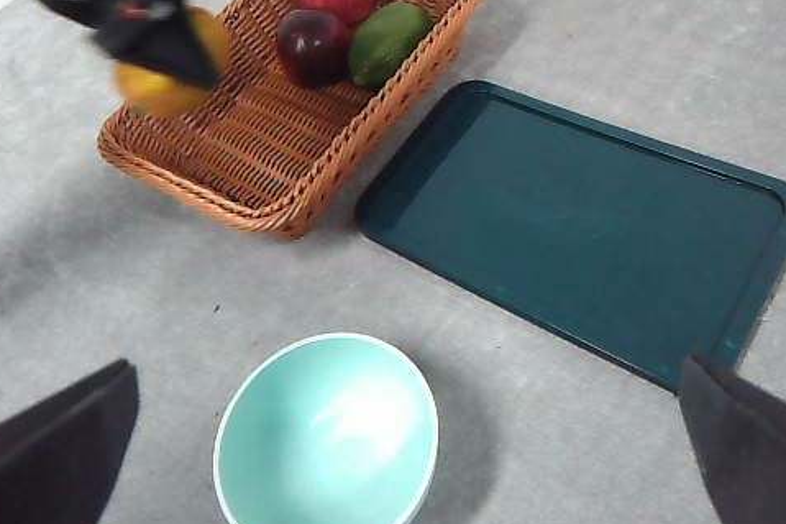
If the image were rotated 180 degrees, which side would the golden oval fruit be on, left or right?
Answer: right
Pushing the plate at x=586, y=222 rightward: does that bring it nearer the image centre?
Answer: no
